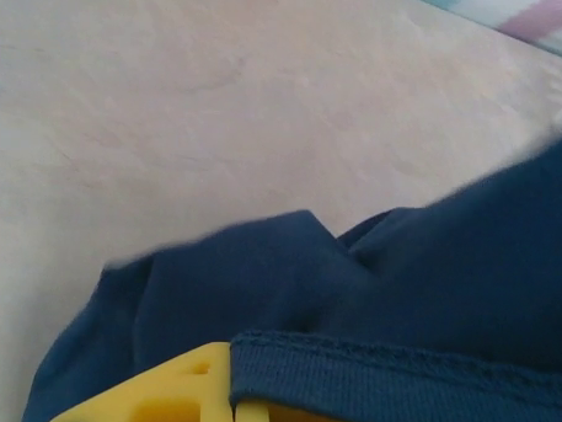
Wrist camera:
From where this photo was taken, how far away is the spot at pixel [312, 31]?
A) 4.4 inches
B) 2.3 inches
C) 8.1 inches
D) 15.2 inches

D

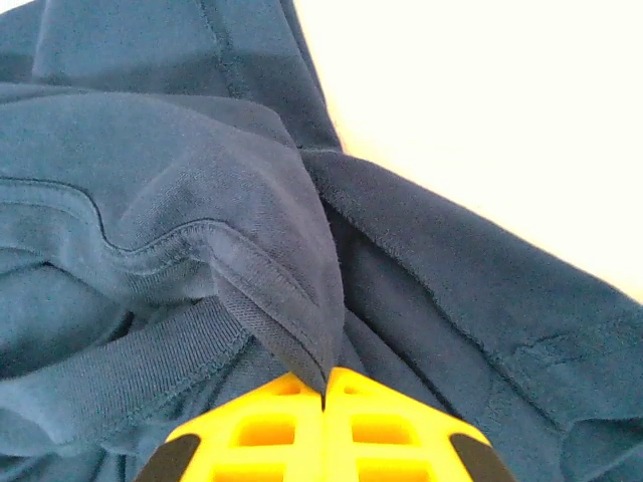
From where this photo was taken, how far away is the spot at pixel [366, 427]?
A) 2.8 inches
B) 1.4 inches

A

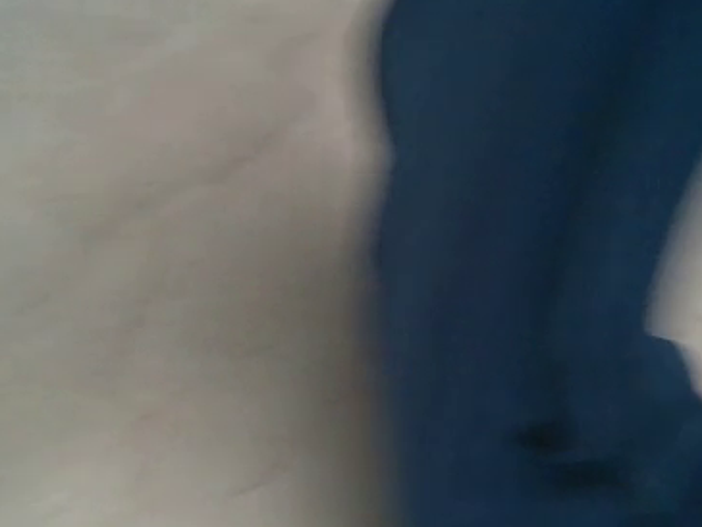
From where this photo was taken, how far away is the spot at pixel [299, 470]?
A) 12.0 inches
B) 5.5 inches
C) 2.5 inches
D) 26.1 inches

A

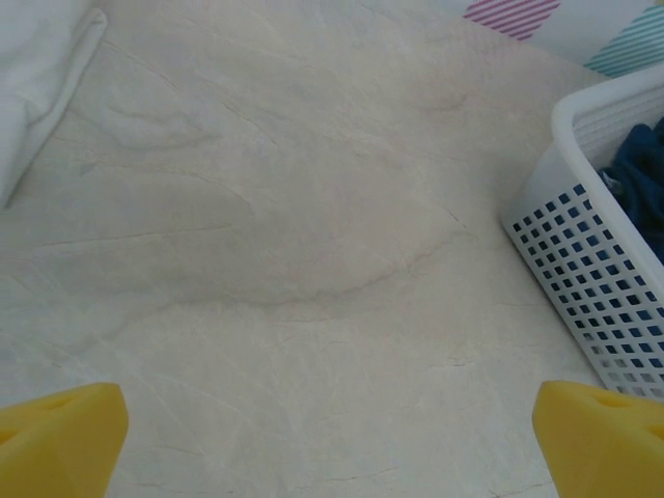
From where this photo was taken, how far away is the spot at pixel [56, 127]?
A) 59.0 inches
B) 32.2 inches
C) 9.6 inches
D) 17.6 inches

C

